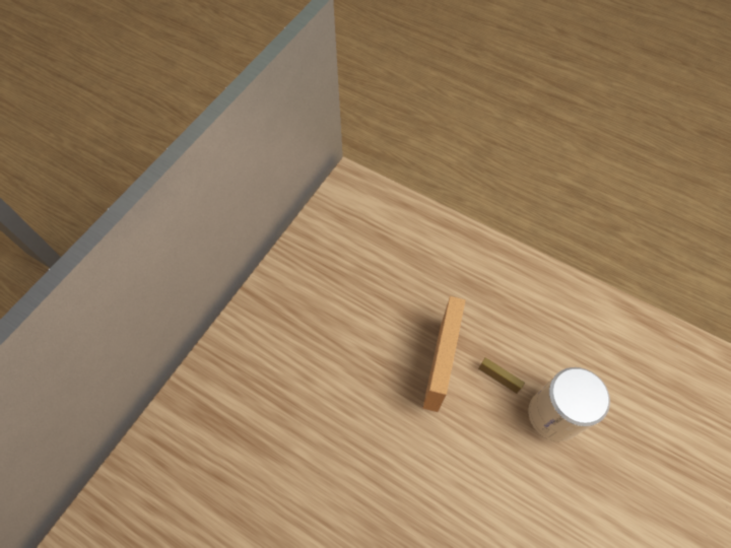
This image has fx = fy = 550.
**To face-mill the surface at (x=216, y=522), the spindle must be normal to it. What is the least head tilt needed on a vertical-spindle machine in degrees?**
0

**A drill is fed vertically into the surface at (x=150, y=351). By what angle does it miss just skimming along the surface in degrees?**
0

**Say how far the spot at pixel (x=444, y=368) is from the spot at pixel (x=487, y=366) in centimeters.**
10

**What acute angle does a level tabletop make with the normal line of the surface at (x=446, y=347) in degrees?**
90

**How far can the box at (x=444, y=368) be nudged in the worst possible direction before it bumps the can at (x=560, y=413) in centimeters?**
12

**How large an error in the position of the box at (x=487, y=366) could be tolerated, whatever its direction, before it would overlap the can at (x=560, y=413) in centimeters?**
2

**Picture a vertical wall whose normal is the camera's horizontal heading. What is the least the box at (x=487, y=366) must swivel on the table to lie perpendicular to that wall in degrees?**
54

